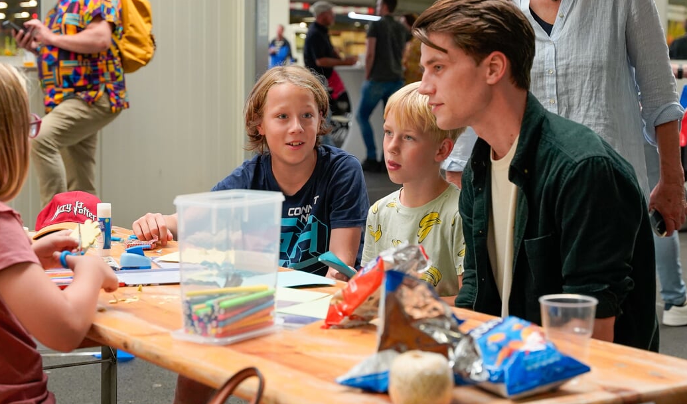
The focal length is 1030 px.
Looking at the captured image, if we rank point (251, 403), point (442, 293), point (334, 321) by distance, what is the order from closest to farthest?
point (251, 403) < point (334, 321) < point (442, 293)

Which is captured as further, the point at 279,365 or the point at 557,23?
the point at 557,23

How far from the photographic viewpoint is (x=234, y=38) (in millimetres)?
6779

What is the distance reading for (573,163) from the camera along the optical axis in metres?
2.02

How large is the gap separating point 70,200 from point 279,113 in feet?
2.48

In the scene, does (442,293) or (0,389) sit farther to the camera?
(442,293)

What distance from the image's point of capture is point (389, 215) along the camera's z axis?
2.87 meters

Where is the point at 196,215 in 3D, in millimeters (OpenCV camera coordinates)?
(-259, 23, 1796)

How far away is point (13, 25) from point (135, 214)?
1409mm

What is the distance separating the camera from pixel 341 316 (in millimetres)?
1889

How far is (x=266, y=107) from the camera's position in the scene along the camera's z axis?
2992 millimetres

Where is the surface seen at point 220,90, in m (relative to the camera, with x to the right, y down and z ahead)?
(-0.82, -0.74, 6.80)

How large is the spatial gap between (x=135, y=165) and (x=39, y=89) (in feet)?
2.55

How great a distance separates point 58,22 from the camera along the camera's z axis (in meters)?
5.70

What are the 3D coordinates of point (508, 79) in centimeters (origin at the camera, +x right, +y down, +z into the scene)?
(34, -25, 211)

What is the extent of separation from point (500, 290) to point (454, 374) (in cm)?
79

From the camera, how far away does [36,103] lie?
6281mm

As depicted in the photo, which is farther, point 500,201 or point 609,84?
point 609,84

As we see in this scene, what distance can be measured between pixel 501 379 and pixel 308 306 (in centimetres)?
70

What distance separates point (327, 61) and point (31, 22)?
18.4 feet

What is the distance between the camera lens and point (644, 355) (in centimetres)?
169

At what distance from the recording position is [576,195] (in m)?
2.01

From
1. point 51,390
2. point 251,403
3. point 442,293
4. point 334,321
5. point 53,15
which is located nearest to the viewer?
point 251,403
